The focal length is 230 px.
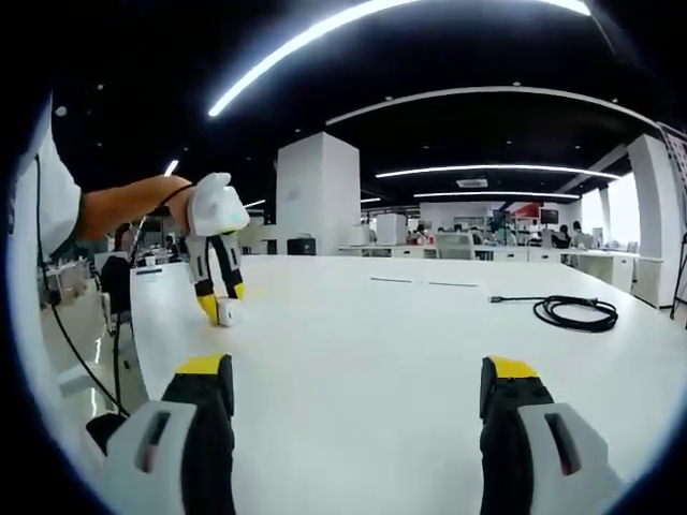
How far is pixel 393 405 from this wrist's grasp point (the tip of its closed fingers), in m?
0.05

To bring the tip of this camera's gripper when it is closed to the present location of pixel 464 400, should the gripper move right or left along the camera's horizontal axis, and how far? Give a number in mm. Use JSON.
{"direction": "right", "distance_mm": 70}

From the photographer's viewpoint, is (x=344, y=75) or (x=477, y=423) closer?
(x=477, y=423)

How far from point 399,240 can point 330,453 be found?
279.7 cm

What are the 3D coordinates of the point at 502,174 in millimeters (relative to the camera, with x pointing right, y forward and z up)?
(3669, 4475, 2195)

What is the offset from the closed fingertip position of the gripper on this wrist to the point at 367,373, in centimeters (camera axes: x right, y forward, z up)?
(-0.1, 5.8, -4.5)

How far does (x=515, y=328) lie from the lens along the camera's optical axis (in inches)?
9.34

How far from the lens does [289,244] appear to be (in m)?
3.22

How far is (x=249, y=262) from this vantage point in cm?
123.8

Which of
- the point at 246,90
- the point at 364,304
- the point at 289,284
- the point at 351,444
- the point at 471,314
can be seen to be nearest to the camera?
the point at 351,444

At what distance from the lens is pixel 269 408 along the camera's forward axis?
0.13 meters

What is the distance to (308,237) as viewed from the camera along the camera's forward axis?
10.675 ft

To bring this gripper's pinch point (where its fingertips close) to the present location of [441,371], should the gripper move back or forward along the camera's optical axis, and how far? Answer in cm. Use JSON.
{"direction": "forward", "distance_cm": 5.0}

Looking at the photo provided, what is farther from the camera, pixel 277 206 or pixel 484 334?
pixel 277 206

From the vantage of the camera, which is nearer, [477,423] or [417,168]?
[477,423]

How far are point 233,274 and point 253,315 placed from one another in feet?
0.26

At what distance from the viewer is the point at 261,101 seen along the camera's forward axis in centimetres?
227.1

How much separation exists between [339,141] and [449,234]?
8.466ft

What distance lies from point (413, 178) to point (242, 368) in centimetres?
577.3

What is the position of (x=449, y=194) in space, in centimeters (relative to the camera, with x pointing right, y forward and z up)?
(244.6, 540.2, 176.9)

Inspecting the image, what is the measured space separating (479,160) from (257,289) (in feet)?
17.36

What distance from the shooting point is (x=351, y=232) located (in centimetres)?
325.5

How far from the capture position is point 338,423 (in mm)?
123

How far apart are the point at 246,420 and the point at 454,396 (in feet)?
0.51

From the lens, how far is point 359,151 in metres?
4.01

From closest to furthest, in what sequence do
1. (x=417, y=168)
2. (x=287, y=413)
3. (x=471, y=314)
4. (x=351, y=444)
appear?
(x=351, y=444) < (x=287, y=413) < (x=471, y=314) < (x=417, y=168)

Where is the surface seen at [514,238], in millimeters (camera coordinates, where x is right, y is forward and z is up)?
(4274, 4991, 632)
